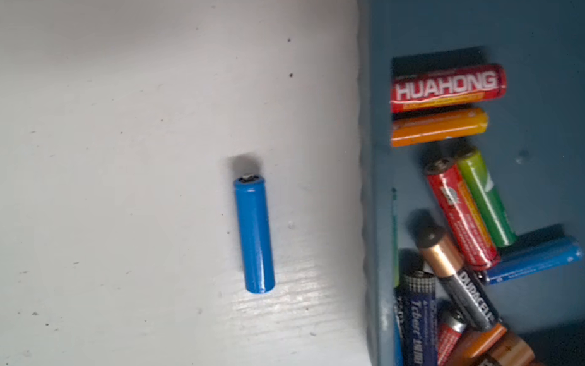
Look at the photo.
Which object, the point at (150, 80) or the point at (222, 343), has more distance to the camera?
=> The point at (222, 343)
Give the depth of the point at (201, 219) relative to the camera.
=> 19 cm
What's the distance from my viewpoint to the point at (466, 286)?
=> 20 cm
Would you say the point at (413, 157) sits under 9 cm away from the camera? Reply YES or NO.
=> NO
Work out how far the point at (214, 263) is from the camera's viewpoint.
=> 20 cm
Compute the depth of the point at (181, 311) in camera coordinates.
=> 20 cm
